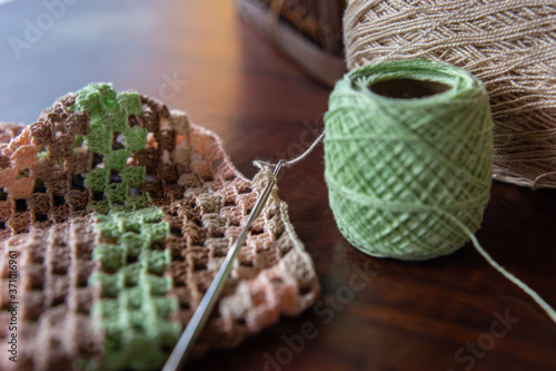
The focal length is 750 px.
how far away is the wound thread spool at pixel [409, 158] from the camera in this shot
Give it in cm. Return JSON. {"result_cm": 23.8}
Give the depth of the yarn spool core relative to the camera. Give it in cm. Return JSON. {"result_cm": 26.9}
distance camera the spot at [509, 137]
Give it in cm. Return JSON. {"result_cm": 27.8}
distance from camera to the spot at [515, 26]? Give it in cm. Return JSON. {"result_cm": 25.5}
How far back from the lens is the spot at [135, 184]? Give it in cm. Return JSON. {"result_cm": 29.5}
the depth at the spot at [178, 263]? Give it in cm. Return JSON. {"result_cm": 25.2}
